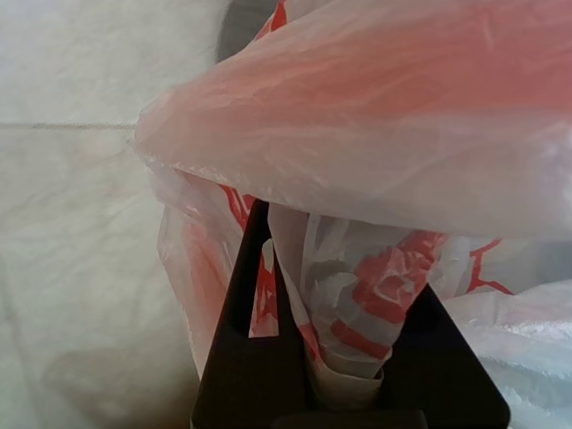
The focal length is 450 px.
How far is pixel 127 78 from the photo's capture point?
1.089 ft

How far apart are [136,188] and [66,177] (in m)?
0.05

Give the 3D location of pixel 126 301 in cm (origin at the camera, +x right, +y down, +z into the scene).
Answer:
(-15.0, 8.2, 41.9)

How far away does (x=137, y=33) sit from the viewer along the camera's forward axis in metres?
0.32

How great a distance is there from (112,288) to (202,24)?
0.799ft

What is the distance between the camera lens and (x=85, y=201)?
368mm

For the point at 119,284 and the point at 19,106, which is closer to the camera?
the point at 19,106

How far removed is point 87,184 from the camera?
1.187ft

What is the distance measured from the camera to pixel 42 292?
1.303 ft

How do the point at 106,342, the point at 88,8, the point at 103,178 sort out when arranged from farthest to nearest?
the point at 106,342, the point at 103,178, the point at 88,8

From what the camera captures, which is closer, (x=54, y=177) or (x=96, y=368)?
(x=54, y=177)

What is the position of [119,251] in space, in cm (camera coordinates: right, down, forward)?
(-14.8, 3.3, 39.5)

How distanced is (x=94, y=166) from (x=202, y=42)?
129 mm

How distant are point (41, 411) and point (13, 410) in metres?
0.03

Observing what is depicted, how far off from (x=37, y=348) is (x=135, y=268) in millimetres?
129

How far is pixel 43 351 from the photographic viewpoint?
1.392 ft

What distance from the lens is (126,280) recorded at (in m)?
0.41

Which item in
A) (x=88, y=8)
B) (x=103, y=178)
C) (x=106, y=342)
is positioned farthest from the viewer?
(x=106, y=342)

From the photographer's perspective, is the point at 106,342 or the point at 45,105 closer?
the point at 45,105

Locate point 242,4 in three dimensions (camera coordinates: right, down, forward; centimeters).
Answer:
(-3.2, -15.3, 32.7)

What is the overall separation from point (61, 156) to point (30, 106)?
0.04 metres

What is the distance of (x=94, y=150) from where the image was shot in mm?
351

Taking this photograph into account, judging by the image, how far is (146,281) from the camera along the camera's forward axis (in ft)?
1.36
